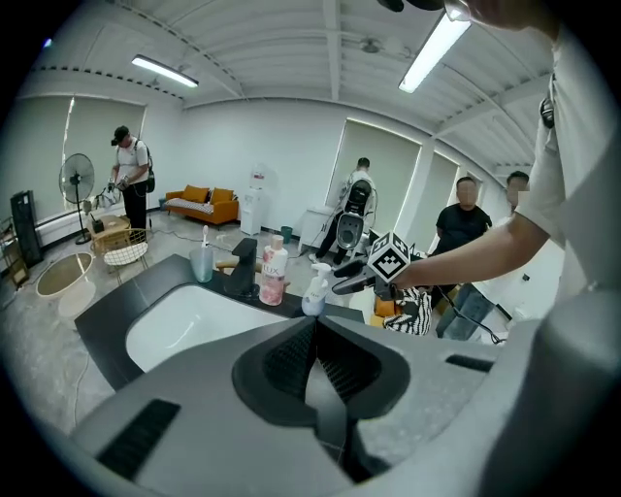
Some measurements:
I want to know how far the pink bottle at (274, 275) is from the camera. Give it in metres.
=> 0.39 m
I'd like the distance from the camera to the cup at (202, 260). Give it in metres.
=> 0.40 m
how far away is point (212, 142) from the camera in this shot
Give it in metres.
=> 2.48 m
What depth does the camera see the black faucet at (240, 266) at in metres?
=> 0.37 m
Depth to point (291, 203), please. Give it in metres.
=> 2.78 m
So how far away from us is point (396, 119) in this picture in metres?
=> 2.02 m
